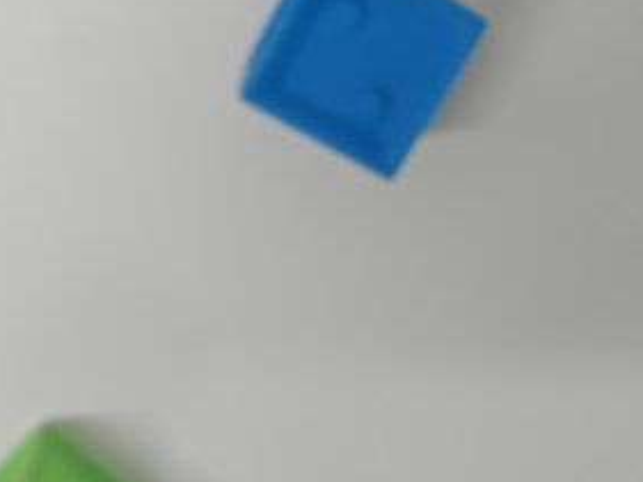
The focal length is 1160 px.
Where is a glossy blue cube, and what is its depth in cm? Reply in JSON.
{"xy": [358, 60], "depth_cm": 34.1}
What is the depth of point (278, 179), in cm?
40.2
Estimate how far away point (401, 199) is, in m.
0.402
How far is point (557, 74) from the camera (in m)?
0.389
